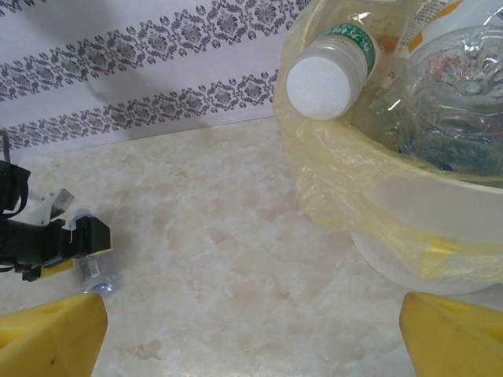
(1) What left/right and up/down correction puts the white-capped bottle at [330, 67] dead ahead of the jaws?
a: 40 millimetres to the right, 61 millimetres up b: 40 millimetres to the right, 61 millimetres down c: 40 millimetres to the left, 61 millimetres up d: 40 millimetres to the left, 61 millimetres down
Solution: a
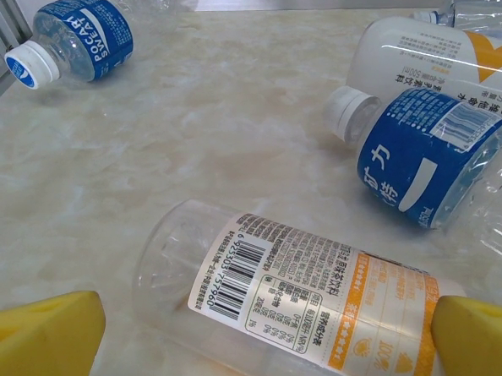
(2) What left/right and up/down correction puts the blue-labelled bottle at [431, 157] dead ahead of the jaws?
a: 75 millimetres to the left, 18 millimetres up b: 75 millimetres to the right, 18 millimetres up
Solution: b
